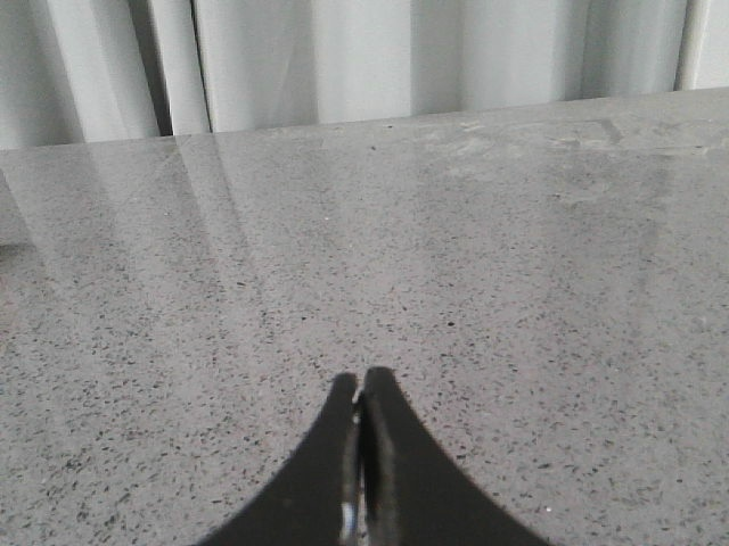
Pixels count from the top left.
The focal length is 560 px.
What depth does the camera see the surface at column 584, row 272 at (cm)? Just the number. 30.6
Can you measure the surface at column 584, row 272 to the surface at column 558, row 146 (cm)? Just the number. 22.7
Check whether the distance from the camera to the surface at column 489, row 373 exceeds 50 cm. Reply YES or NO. NO
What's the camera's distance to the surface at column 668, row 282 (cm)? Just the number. 29.0
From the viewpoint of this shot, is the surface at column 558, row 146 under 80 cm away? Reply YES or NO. YES
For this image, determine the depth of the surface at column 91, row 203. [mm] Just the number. 470
